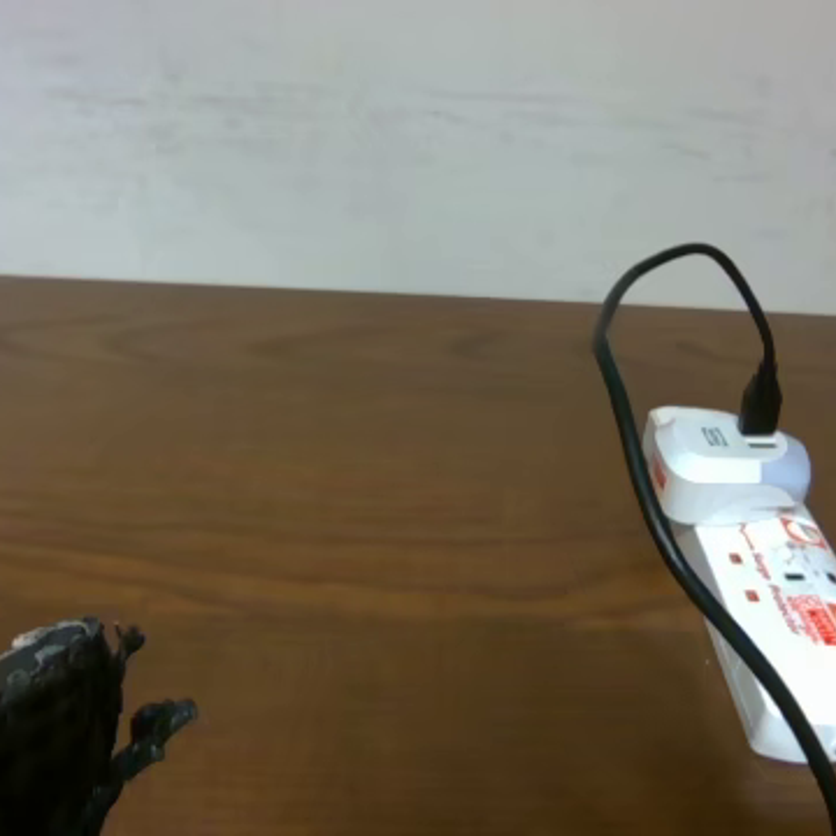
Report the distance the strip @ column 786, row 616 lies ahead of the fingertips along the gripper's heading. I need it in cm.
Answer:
16.5cm or so.
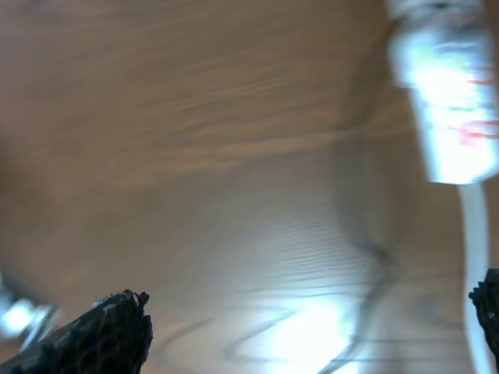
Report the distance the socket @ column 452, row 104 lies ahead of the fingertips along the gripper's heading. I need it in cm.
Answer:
26.4cm or so.
